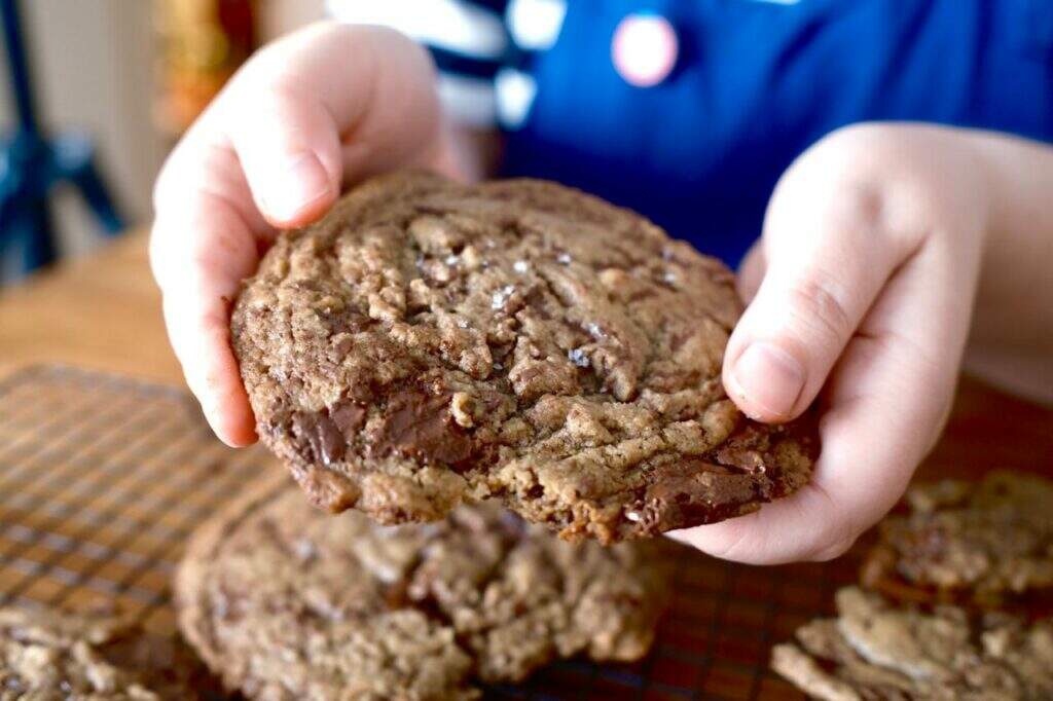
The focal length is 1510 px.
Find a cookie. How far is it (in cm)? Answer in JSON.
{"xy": [505, 362], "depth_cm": 30.4}
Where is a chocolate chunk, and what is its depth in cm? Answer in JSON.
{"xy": [423, 429], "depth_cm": 28.7}
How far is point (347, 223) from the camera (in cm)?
33.2
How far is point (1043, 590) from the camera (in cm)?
38.1
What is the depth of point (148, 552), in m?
0.400
